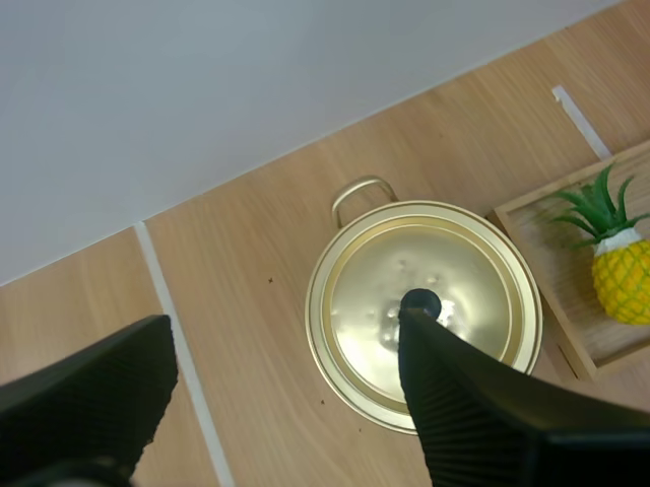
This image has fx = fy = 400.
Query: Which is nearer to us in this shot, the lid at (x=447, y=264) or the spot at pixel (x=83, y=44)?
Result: the spot at pixel (x=83, y=44)
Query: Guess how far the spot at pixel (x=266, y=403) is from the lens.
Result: about 35.2 cm
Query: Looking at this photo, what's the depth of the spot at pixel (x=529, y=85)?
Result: about 40.1 cm
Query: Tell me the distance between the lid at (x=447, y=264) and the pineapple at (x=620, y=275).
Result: about 13.1 cm
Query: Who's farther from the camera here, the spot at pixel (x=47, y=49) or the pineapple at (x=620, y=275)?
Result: the pineapple at (x=620, y=275)
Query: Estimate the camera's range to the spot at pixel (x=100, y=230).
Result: about 39.5 cm
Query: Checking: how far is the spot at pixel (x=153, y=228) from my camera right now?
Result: about 40.7 cm
